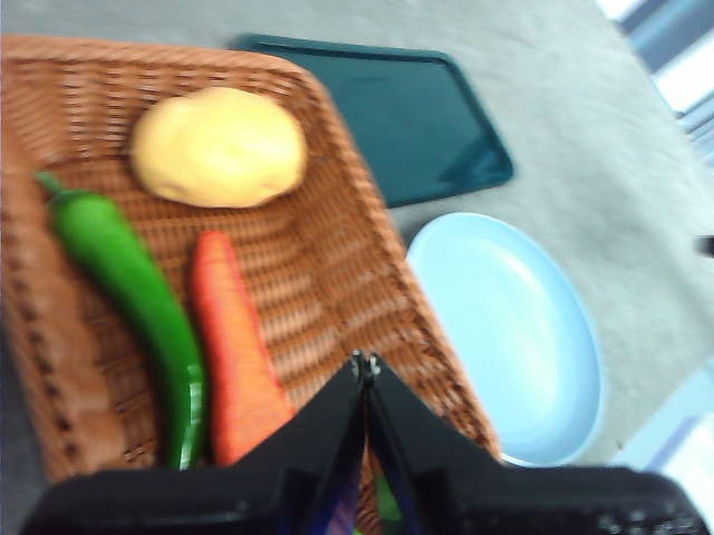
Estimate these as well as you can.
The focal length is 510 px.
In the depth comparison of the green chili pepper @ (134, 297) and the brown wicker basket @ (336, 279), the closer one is the green chili pepper.
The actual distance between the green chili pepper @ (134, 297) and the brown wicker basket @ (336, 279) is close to 122 millimetres.
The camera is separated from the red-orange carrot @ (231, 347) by 248 millimetres.
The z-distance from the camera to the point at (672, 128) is 865 millimetres.
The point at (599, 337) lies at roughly 490 millimetres from the camera.
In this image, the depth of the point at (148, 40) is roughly 361 millimetres.
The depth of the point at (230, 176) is 270 millimetres.
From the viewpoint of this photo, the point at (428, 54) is 537 millimetres away.
